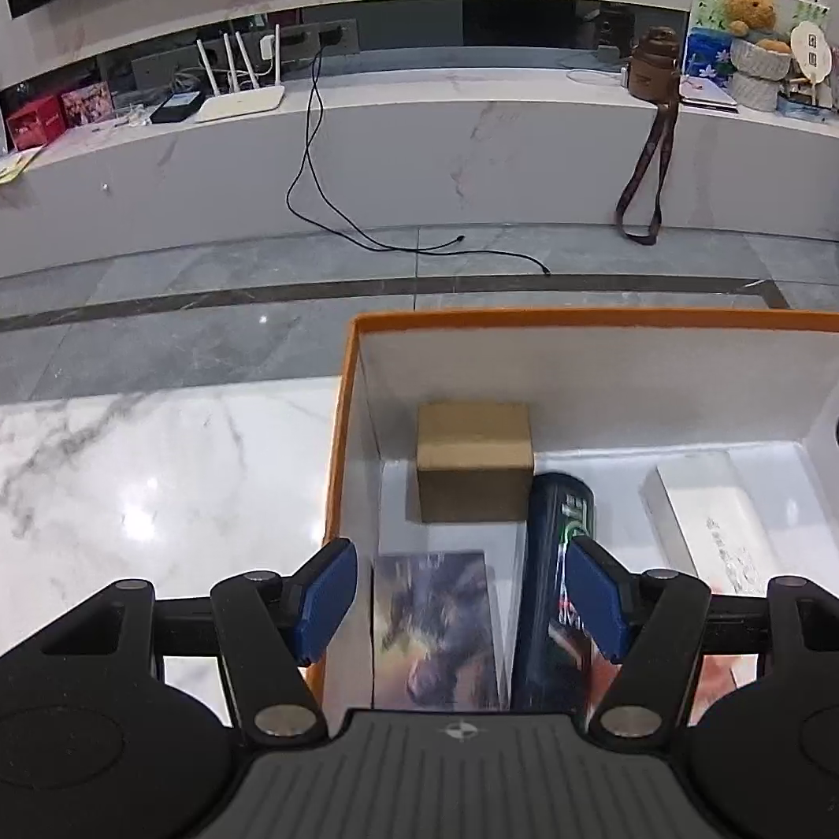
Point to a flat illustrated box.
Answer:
column 439, row 629
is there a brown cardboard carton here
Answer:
yes
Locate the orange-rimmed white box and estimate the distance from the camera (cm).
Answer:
column 616, row 319, 27.3 centimeters
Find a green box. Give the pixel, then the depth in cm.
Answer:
no green box visible
